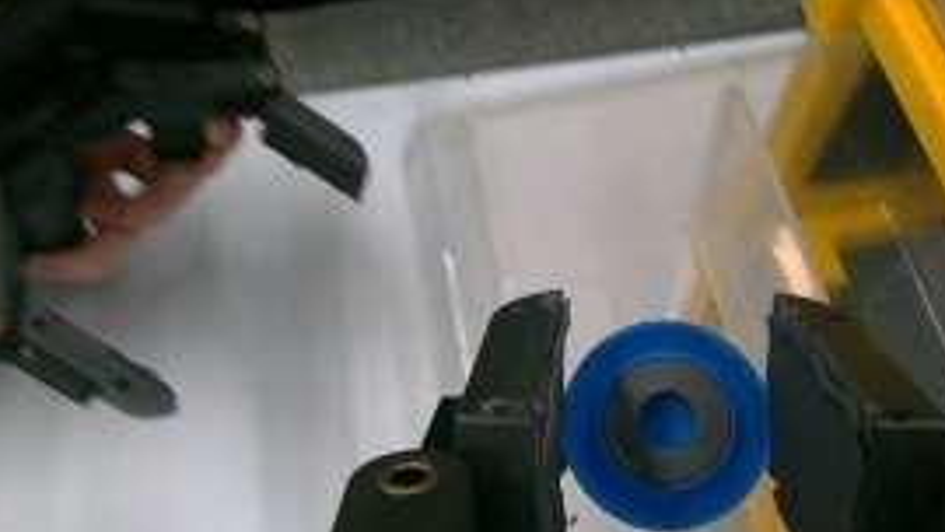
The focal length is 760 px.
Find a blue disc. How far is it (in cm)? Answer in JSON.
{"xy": [666, 393], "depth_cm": 8.9}
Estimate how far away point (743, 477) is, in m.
0.086
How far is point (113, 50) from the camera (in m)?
0.237
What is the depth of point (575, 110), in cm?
18.2
